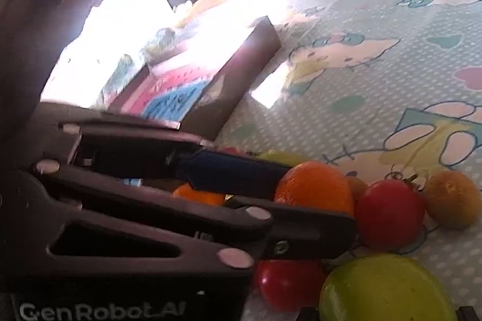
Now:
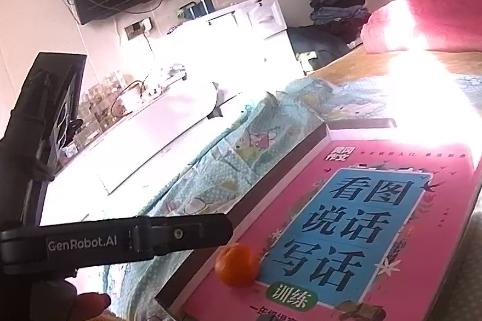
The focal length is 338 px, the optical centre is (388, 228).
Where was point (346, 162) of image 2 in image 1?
[160, 90]
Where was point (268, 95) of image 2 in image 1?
[124, 56]
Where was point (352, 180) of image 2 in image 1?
[157, 104]
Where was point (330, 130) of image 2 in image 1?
[152, 68]
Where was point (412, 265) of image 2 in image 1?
hidden
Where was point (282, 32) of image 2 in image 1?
out of view
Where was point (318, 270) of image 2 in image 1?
hidden
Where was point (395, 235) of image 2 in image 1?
hidden
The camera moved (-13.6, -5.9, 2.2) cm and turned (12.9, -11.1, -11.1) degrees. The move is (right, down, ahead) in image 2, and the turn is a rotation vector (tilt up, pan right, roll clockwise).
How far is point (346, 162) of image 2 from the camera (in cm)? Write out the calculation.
Same point in image 1: (160, 90)
Lens distortion: too large to triangulate
Estimated depth ≈ 38.0 cm
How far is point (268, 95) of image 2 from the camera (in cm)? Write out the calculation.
Same point in image 1: (124, 56)
Lens distortion: too large to triangulate
Estimated depth ≈ 61.5 cm
